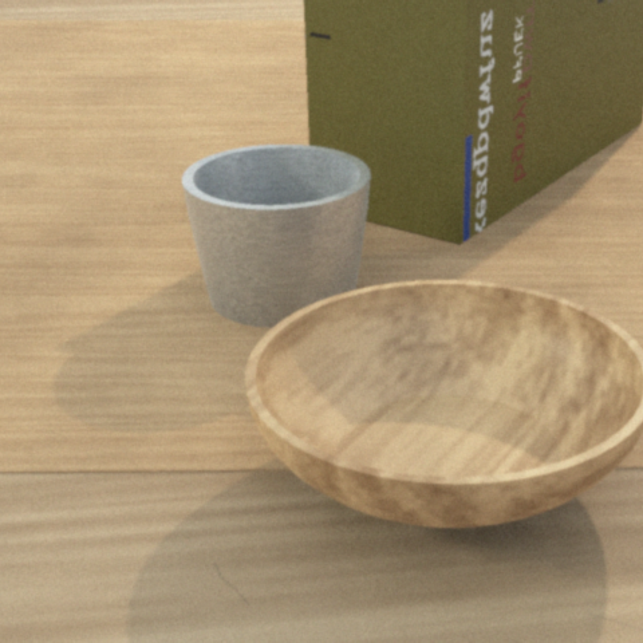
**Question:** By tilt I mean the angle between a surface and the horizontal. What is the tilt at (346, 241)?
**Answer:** about 82°

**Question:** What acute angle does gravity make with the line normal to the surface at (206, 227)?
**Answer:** about 83°

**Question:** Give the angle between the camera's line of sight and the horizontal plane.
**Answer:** about 27°

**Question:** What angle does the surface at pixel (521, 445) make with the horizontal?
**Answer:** about 0°

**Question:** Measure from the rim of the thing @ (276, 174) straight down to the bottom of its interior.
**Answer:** about 35 mm

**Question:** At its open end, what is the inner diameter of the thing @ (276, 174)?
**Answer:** about 47 mm

